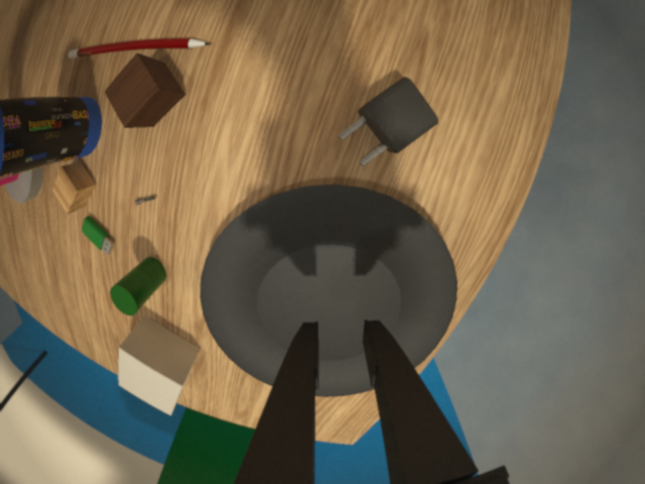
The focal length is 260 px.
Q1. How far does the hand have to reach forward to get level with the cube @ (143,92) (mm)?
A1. About 16 millimeters along the axis.

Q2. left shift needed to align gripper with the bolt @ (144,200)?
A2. Yes

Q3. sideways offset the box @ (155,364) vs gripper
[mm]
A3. Estimate: 150 millimeters left.

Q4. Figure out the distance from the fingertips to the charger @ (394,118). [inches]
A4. 4.7 inches in a straight line.

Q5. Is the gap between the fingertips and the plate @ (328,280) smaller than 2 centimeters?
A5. No

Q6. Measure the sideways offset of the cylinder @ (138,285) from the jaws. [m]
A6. That's 0.139 meters left.

